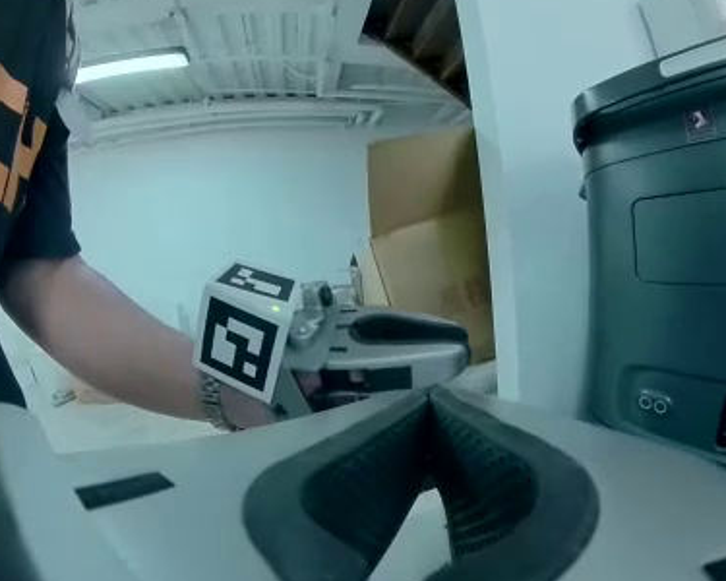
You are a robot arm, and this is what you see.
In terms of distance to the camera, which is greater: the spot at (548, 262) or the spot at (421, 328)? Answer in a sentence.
Of the two, the spot at (548, 262) and the spot at (421, 328), the farther is the spot at (548, 262).
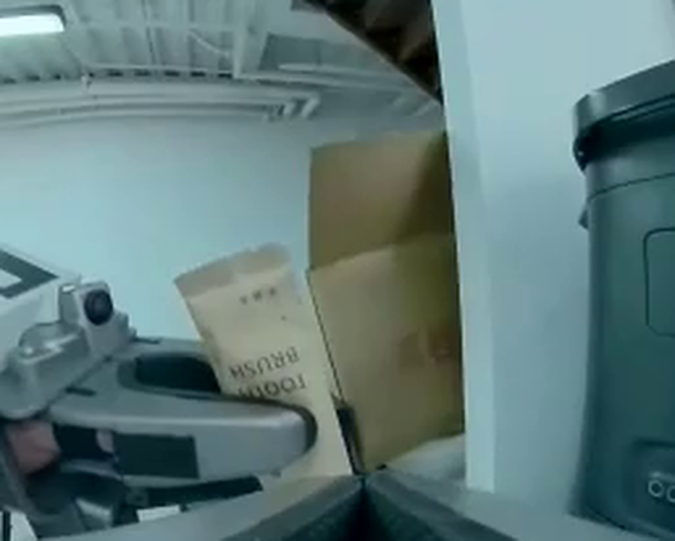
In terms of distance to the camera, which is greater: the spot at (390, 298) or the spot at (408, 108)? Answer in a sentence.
Of the two, the spot at (390, 298) and the spot at (408, 108), the farther is the spot at (408, 108).
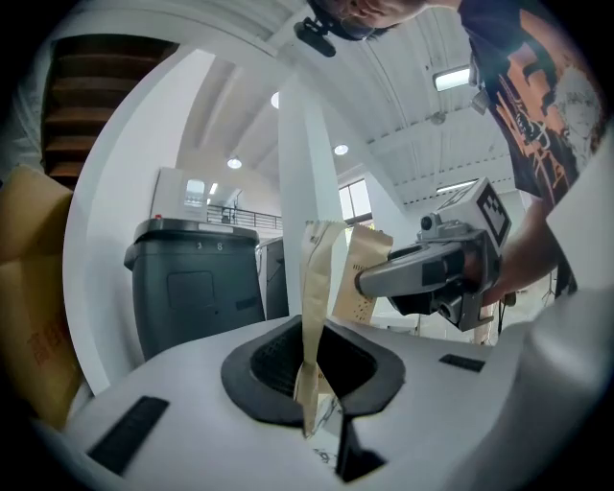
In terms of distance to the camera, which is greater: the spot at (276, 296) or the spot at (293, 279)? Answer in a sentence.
Of the two, the spot at (276, 296) and the spot at (293, 279), the farther is the spot at (276, 296).
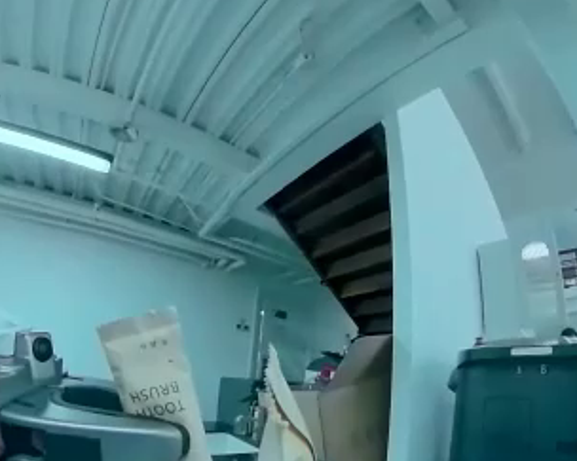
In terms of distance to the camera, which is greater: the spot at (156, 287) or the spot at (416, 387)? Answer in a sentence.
Of the two, the spot at (156, 287) and the spot at (416, 387), the farther is the spot at (156, 287).
